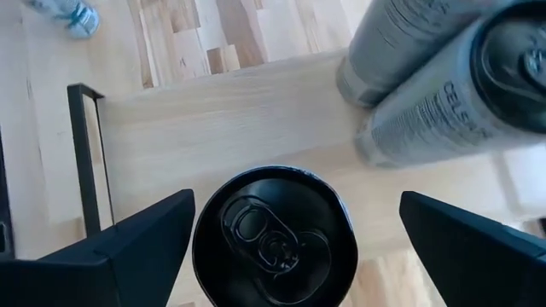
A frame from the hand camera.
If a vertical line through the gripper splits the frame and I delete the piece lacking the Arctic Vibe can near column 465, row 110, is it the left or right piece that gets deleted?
Left.
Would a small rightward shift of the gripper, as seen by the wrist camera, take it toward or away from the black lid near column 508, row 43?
Toward.
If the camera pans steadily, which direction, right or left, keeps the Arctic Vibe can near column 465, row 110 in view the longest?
Right.
